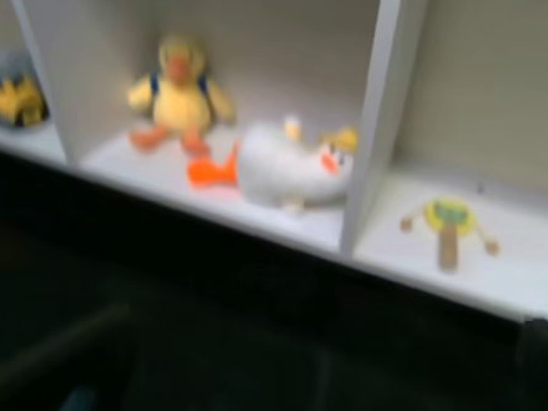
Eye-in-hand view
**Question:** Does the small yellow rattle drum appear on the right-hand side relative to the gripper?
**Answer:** yes

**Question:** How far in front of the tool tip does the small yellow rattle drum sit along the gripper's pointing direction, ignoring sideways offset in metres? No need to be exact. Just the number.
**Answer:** 0.30

